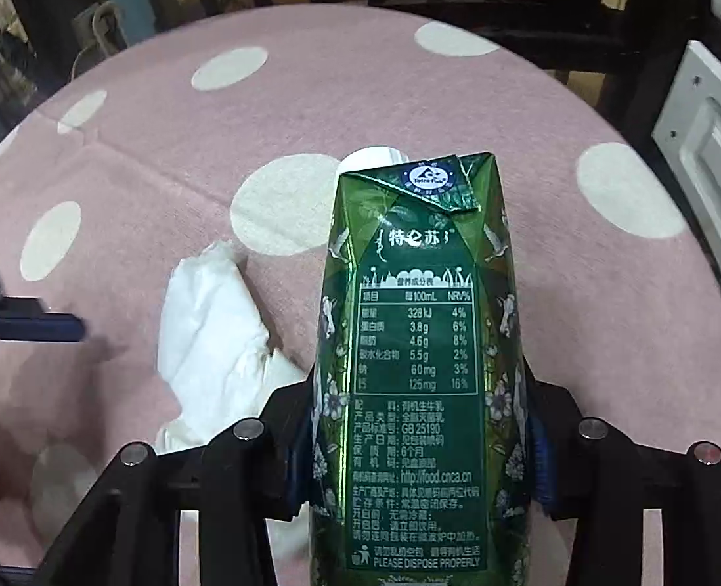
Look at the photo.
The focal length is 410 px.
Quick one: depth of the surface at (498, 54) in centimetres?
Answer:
about 25.4 cm
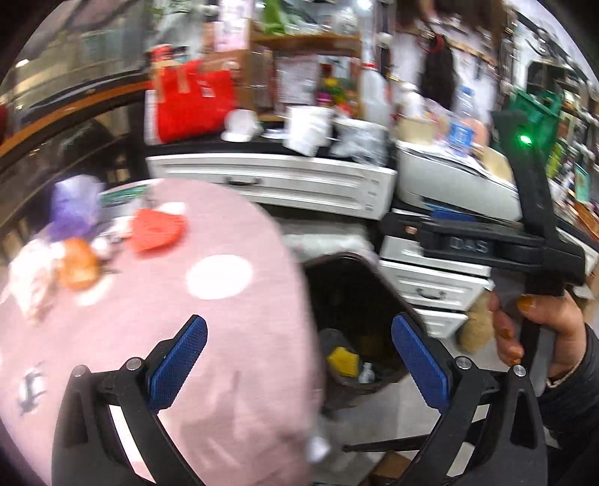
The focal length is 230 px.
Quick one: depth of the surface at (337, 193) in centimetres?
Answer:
about 57.2 cm
